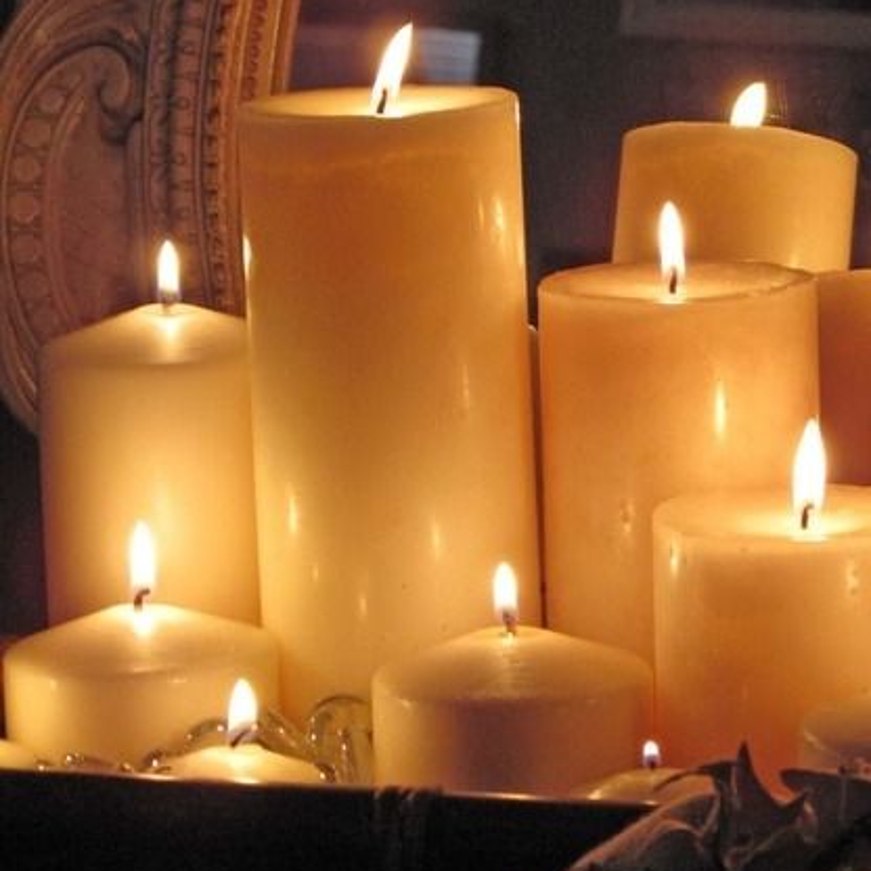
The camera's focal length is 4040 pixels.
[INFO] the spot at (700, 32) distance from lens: 4 feet
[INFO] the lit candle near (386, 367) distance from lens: 4 feet
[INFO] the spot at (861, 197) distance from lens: 4 feet
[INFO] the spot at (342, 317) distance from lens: 4 feet
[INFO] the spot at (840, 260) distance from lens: 4 feet
